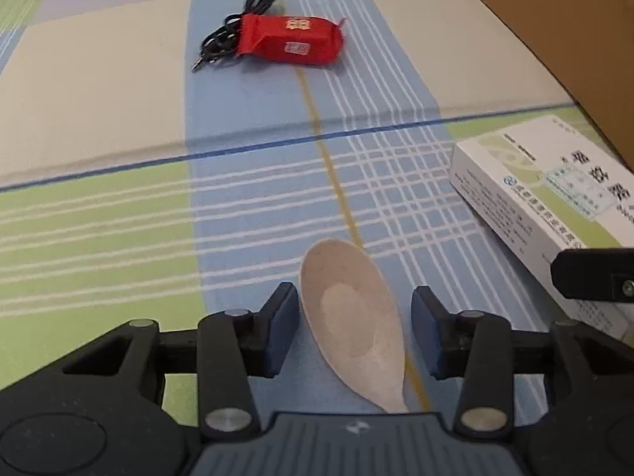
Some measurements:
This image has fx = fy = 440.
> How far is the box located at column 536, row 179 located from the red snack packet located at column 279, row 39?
About 160mm.
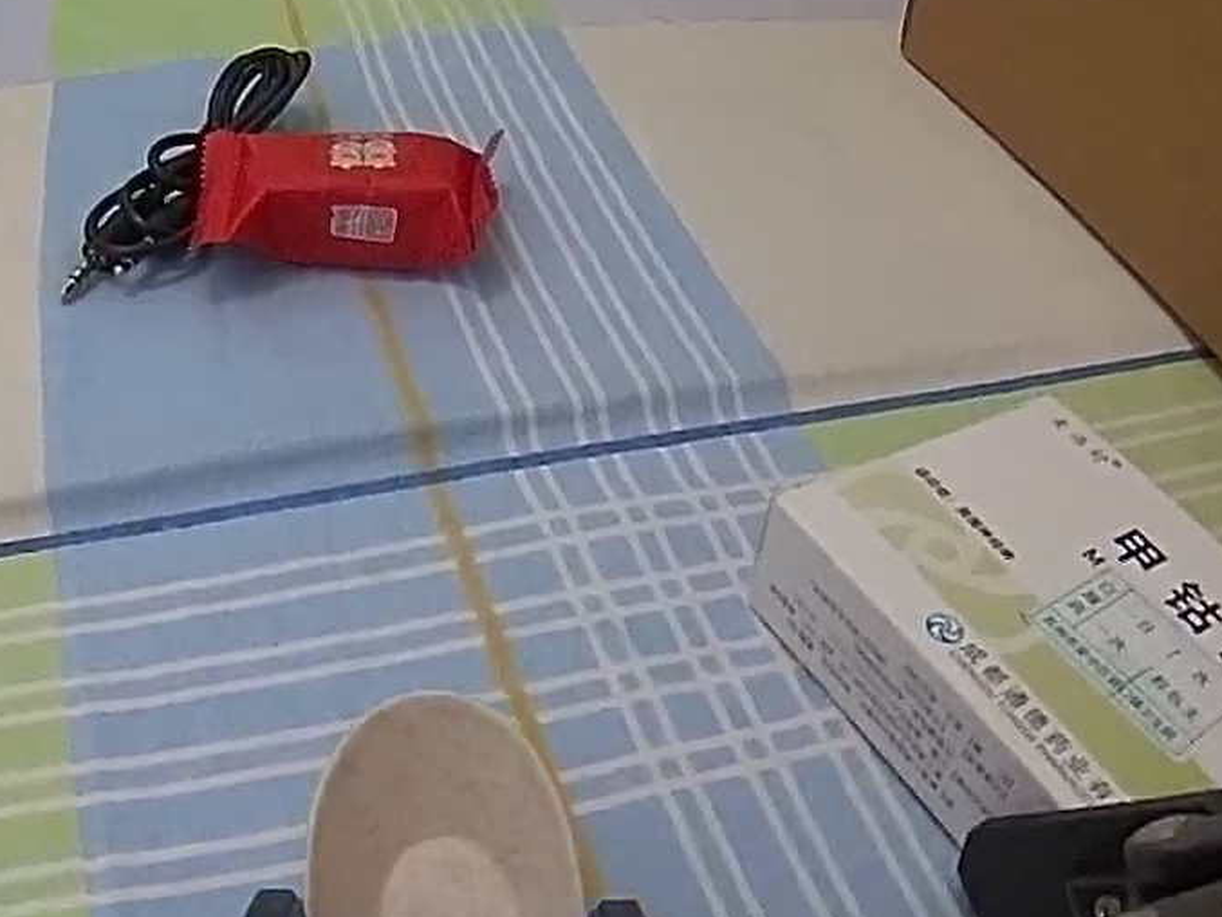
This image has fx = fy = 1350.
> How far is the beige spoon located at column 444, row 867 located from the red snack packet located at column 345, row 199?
About 156mm.
